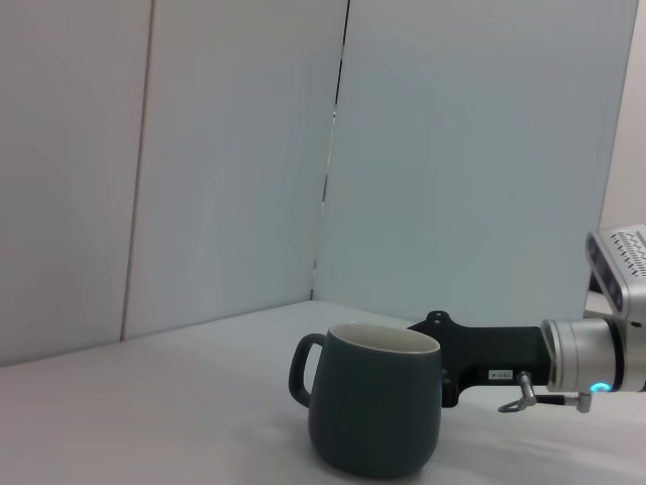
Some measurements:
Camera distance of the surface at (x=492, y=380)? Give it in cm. I'd estimate 47.2 cm.
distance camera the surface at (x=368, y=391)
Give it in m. Close to 0.409 m.
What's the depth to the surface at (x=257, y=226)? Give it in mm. Its depth is about 830 mm.
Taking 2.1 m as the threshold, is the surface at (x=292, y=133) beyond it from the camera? no
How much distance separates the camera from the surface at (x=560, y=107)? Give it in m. The camera is 0.826 m from the surface at (x=560, y=107).
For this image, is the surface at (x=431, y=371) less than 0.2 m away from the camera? no
